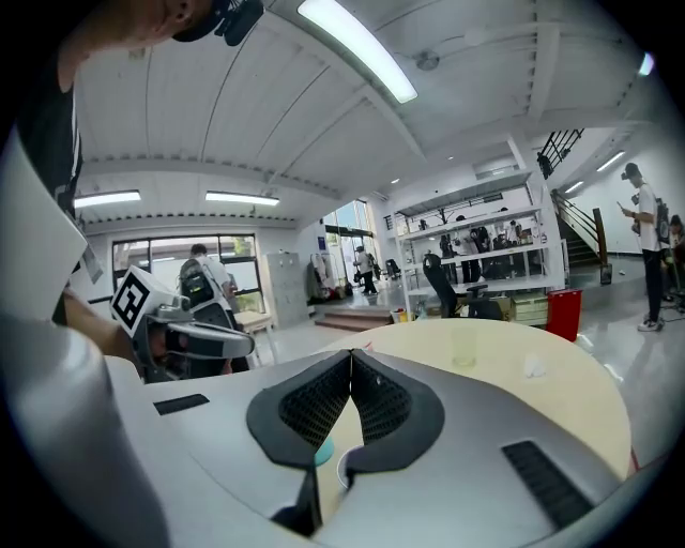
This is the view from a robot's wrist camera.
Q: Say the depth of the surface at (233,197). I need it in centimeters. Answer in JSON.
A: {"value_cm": 200.6}
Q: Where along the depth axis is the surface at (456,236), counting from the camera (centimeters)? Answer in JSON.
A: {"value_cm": 239.6}
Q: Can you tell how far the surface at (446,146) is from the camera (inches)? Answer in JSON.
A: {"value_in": 74.7}
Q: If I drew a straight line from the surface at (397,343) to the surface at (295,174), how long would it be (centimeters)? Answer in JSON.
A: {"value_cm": 289.2}
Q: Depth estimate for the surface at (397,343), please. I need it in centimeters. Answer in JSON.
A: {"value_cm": 65.5}
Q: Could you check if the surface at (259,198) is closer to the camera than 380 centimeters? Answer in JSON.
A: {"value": true}
